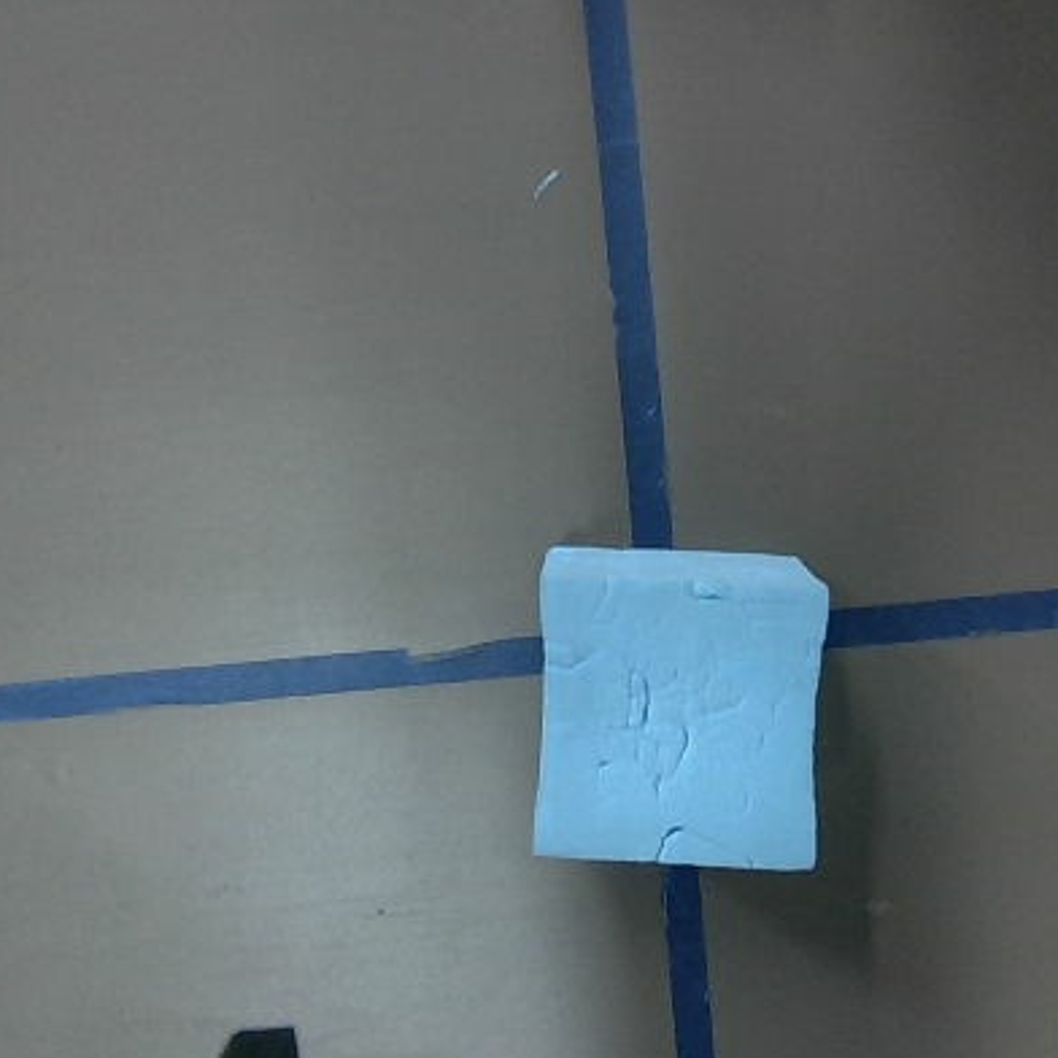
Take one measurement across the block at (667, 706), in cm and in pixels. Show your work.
Real size ≈ 5.4 cm
Edges: (546, 701), (813, 714)
Apparent size = √((813 - 546)² + (714 - 701)²) = 267 px
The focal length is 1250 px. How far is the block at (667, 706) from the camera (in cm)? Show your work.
Distance = focal length · real size / apparent size = 1250 · 5.4 / 267 = 25.3 cm
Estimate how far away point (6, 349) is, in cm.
30.8
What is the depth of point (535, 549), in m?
0.311
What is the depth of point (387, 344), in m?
0.305
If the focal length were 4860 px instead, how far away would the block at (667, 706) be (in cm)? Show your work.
Distance = focal length · real size / apparent size = 4860 · 5.4 / 267 = 98.3 cm
